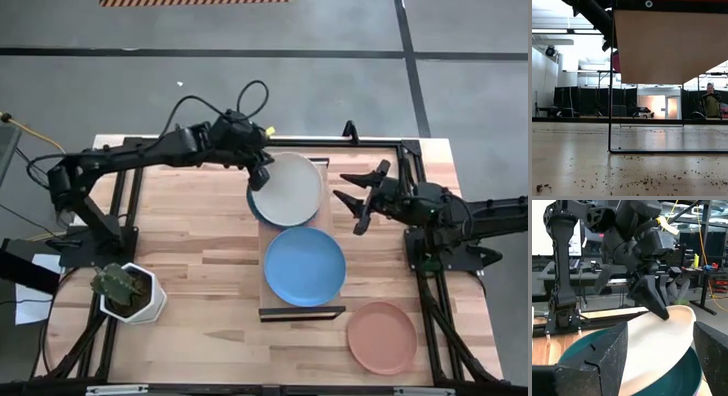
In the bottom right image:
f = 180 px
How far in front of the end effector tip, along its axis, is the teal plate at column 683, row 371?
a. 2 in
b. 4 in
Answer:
b
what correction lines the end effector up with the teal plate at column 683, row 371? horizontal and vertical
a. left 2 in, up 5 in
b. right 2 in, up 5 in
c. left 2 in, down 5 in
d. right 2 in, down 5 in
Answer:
d
